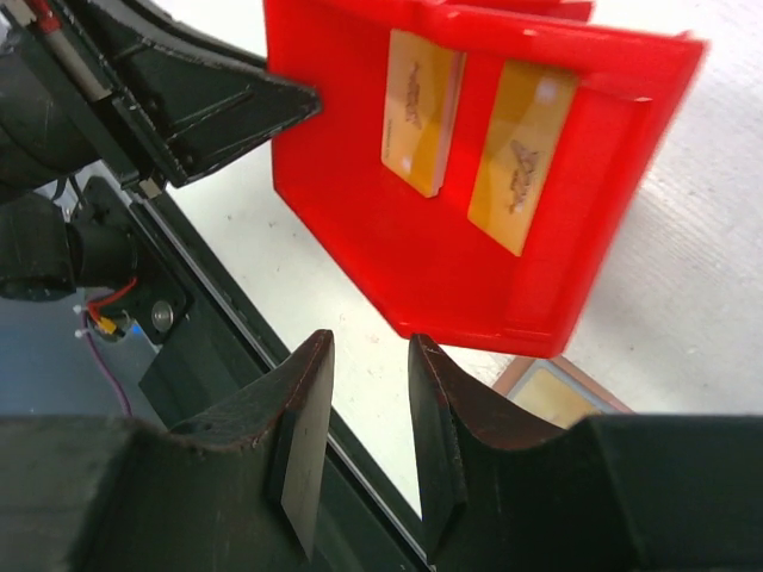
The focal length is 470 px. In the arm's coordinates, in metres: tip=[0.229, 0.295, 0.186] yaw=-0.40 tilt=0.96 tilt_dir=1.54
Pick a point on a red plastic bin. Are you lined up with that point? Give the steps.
Red plastic bin: at (433, 273)
Where the gripper would land, going straight down: (501, 312)
Error right in the image ~ -0.003 m
Error up in the image ~ 0.024 m
Image right, in the arm's axes = (cos(yaw), sin(yaw)) = (cos(-0.40), sin(-0.40)) = (0.921, -0.389)
Image up, in the arm's axes = (-sin(yaw), cos(yaw)) = (0.389, 0.921)
Move = error right * image right + error up * image up = -0.003 * (0.921, -0.389) + 0.024 * (0.389, 0.921) = (0.007, 0.023) m
Target = tip + move = (0.229, 0.295) + (0.007, 0.023) = (0.236, 0.318) m
Distance to move = sqrt(0.007**2 + 0.023**2) = 0.024 m
Lined up (within 0.02 m)? 0.024 >= 0.02, so no
